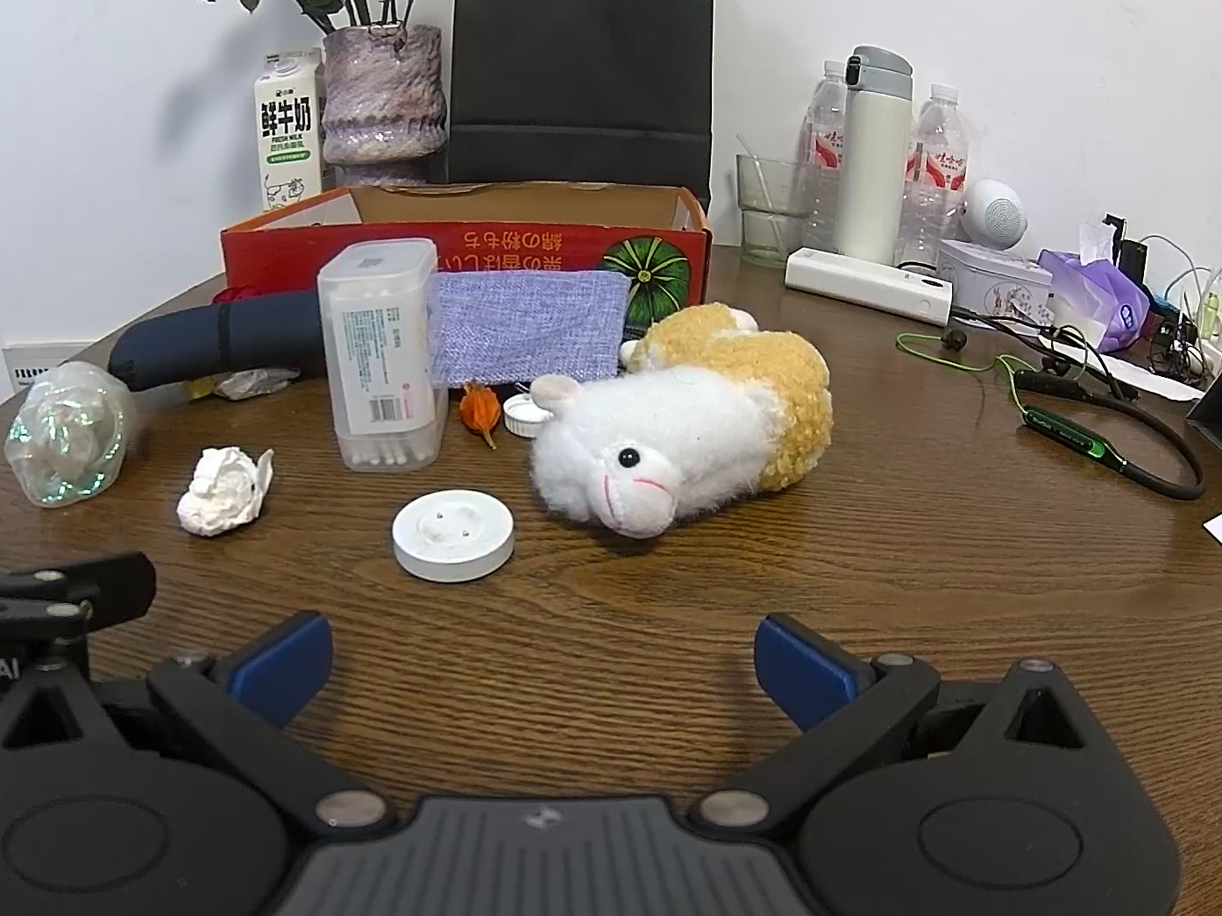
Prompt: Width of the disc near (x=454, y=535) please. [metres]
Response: 0.041 meters

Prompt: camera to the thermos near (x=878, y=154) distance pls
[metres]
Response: 0.491 meters

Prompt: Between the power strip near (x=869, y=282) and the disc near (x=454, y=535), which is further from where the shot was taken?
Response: the power strip

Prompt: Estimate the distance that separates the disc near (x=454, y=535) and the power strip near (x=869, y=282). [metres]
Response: 0.442 meters

